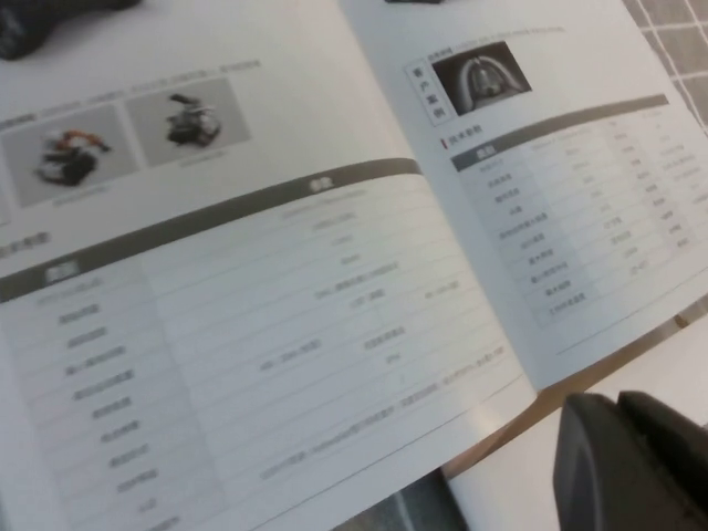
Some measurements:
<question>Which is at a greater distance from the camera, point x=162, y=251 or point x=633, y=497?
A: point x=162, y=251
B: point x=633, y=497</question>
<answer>A: point x=162, y=251</answer>
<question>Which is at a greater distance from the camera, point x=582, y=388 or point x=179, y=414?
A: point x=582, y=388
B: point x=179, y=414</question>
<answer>A: point x=582, y=388</answer>
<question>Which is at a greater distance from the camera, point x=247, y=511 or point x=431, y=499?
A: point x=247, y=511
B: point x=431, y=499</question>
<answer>B: point x=431, y=499</answer>
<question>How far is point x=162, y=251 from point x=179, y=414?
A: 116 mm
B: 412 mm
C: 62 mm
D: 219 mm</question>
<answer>C: 62 mm</answer>
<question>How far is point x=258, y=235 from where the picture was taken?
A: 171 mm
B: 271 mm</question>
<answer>B: 271 mm</answer>
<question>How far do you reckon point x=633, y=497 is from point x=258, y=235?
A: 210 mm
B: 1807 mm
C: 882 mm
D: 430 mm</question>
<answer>A: 210 mm</answer>
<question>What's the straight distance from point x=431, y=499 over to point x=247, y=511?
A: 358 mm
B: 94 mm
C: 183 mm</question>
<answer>B: 94 mm</answer>
